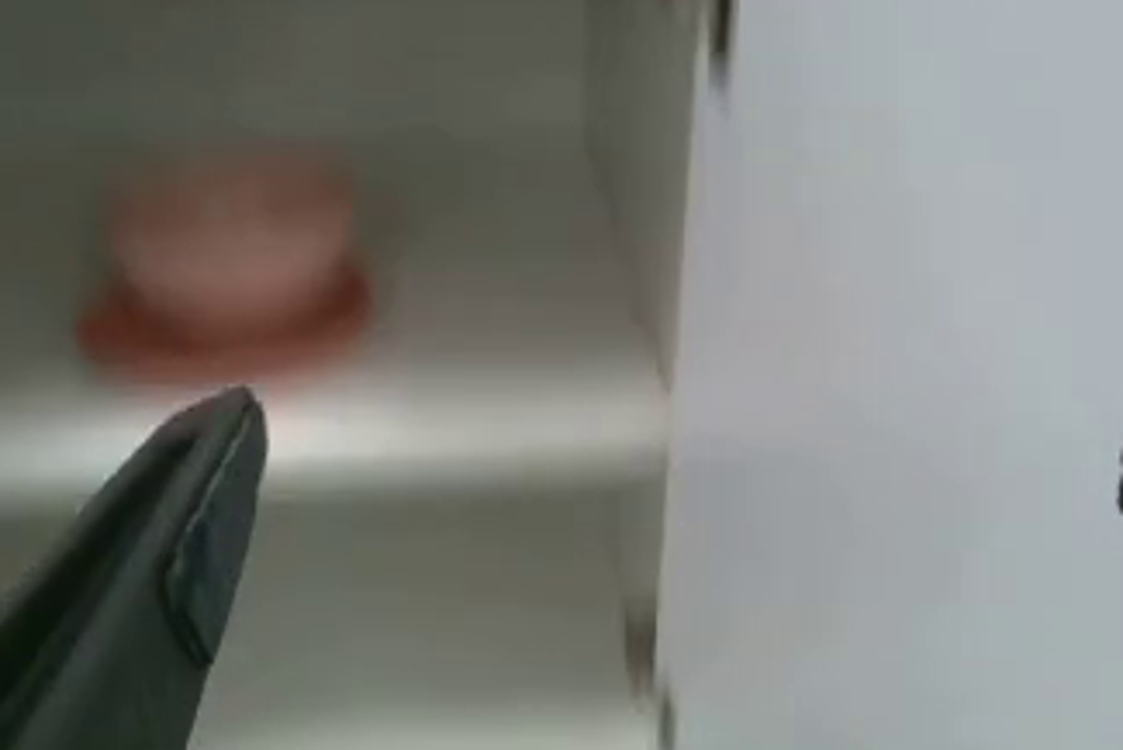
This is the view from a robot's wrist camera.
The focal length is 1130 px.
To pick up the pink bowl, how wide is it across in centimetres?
12.4 cm
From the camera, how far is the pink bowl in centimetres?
60.4 cm
